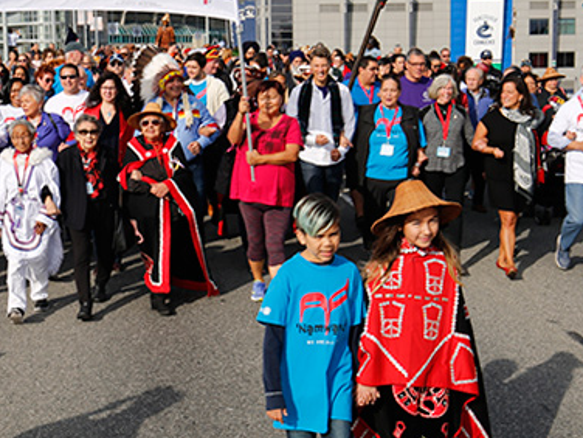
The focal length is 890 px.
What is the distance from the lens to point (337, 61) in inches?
574

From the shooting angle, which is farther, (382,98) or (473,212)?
(473,212)

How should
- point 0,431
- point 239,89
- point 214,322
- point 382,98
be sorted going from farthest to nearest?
1. point 239,89
2. point 382,98
3. point 214,322
4. point 0,431

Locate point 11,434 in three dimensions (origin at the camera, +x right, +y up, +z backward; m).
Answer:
(-1.52, -1.17, -4.75)

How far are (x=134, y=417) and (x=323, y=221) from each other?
2.04m

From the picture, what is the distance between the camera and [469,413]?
13.2 ft

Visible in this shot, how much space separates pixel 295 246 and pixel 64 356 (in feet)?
13.0

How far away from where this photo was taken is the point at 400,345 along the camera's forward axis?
378 cm

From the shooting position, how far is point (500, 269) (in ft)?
28.5

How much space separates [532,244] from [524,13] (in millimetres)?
67353

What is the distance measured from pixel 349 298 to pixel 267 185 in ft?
12.0

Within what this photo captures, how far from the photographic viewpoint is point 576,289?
7975 millimetres

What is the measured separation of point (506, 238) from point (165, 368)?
3.97m

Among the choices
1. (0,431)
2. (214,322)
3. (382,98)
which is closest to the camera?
(0,431)

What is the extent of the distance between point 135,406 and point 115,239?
9.70 feet

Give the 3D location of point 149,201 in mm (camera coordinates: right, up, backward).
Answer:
(-1204, 151, -7486)

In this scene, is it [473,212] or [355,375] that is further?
[473,212]

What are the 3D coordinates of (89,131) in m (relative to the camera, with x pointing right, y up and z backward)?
(-1.66, 0.72, -7.21)

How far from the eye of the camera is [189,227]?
24.8 ft

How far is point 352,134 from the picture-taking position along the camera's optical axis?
8858 millimetres

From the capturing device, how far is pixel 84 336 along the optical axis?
21.7ft

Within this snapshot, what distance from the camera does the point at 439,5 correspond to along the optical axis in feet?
243

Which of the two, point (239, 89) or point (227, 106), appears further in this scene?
point (239, 89)
